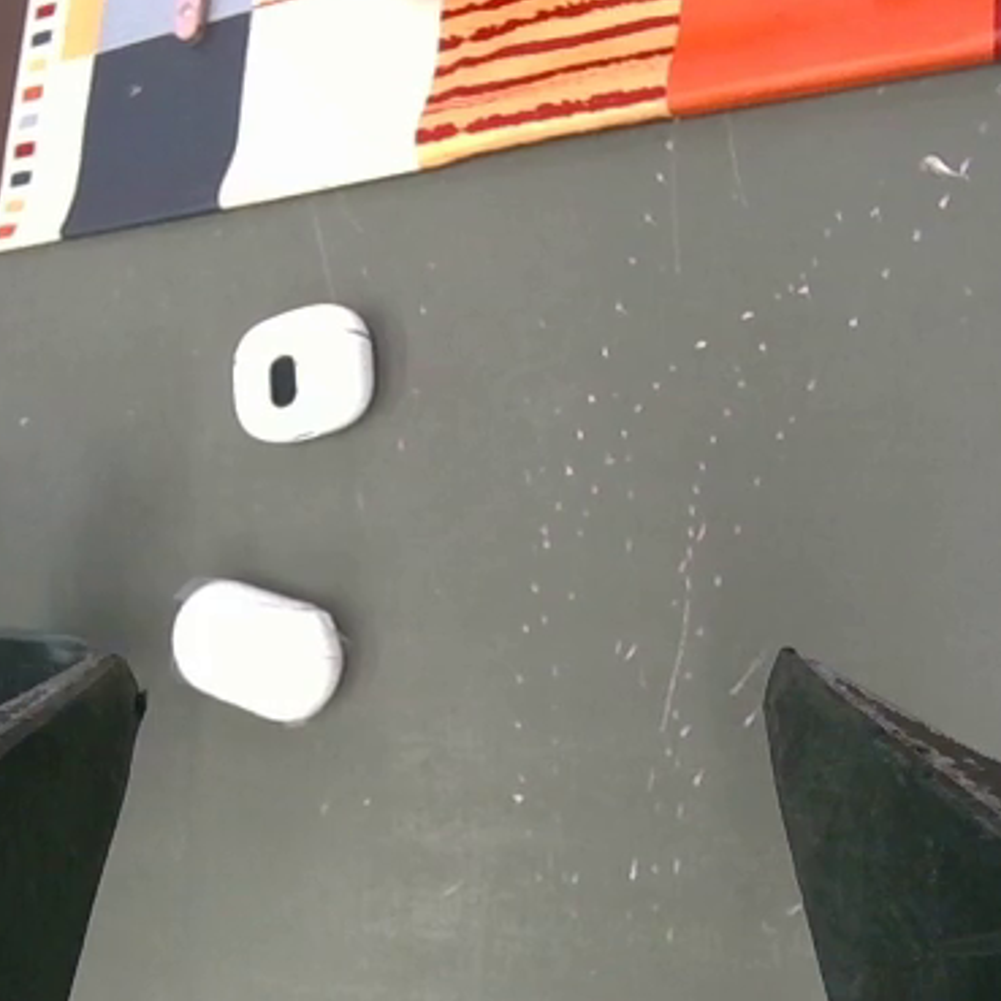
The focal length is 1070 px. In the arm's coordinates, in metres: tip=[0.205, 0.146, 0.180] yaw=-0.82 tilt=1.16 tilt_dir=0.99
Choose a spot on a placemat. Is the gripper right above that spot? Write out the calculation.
Placemat: at (335, 71)
Going straight down, the gripper lands at: (749, 731)
Gap right in the picture ≈ -0.142 m
Gap up in the picture ≈ 0.250 m
Picture right, in the arm's axes = (cos(yaw), sin(yaw)) = (cos(-0.82), sin(-0.82)) = (0.682, -0.731)
Picture up, in the arm's axes = (-sin(yaw), cos(yaw)) = (0.731, 0.682)
Move = gap right * picture right + gap up * picture up = -0.142 * (0.682, -0.731) + 0.250 * (0.731, 0.682) = (0.086, 0.274) m
Target = tip + move = (0.205, 0.146) + (0.086, 0.274) = (0.291, 0.420) m
Distance to move = sqrt(0.086^2 + 0.274^2) = 0.287 m
Lined up (within 0.02 m)? 0.287 >= 0.02, so no
